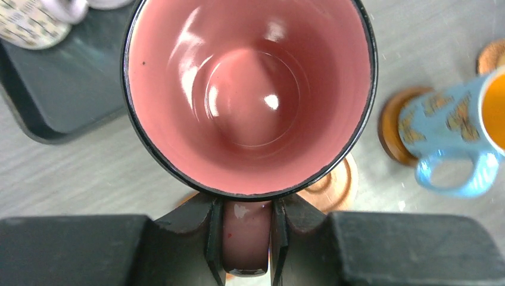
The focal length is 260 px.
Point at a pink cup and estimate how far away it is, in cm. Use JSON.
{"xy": [249, 72], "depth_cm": 13.0}
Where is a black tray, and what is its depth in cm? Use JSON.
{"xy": [60, 80], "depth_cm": 31.0}
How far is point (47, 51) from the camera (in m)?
0.310
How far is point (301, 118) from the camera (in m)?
0.126
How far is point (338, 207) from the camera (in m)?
0.324
